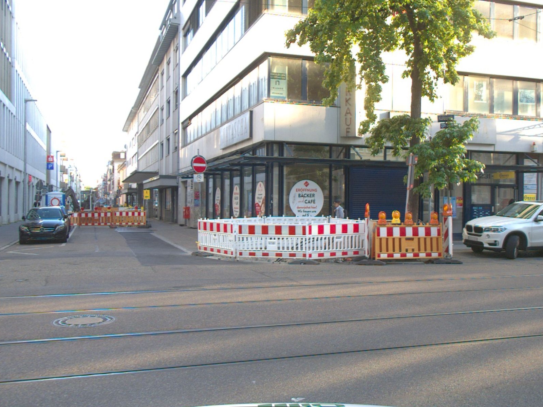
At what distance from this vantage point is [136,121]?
79484 millimetres

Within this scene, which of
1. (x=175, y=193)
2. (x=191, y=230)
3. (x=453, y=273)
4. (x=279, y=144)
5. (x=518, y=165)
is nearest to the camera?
(x=453, y=273)

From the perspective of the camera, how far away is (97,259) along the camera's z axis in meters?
15.8

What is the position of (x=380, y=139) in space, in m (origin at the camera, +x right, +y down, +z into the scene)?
(3.50, -1.95, 17.62)

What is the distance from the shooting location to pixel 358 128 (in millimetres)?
16814

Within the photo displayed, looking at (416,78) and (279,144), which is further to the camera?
(279,144)

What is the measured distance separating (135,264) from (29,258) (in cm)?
391

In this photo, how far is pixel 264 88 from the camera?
2018cm

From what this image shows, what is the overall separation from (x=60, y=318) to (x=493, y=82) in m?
20.8

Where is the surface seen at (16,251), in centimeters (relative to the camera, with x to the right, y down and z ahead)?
(-895, 160, 1922)

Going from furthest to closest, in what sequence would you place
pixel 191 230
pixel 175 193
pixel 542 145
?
1. pixel 175 193
2. pixel 191 230
3. pixel 542 145

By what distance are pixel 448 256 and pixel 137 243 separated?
42.7 ft

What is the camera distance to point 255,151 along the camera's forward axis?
22.4 meters

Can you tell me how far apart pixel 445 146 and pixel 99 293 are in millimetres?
10951

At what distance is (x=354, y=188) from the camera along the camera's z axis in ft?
70.5

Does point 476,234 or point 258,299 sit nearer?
point 258,299

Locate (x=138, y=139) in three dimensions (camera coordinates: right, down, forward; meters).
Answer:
(-17.47, -8.07, 72.30)

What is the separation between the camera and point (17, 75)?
4190cm

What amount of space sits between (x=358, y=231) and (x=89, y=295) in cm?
863

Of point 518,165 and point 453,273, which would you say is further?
point 518,165

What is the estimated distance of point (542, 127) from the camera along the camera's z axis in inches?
929

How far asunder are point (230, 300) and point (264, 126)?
459 inches

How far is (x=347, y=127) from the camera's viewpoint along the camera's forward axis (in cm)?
2053
